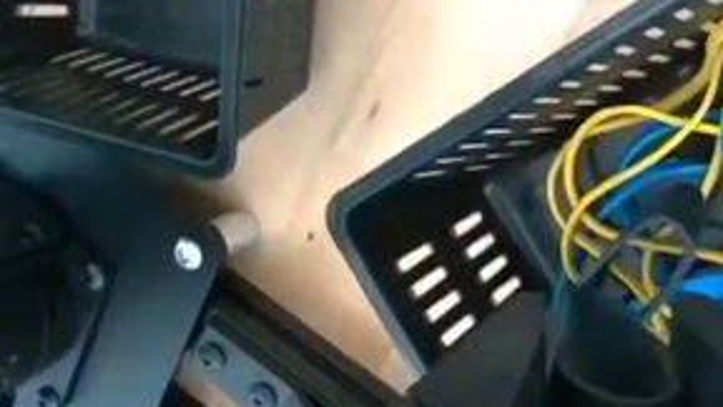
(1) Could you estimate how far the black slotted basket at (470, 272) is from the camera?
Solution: Roughly 0.210 metres.
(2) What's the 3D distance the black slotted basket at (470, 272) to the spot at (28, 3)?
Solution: Roughly 0.160 metres.
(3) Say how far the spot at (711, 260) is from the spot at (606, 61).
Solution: Roughly 0.061 metres.
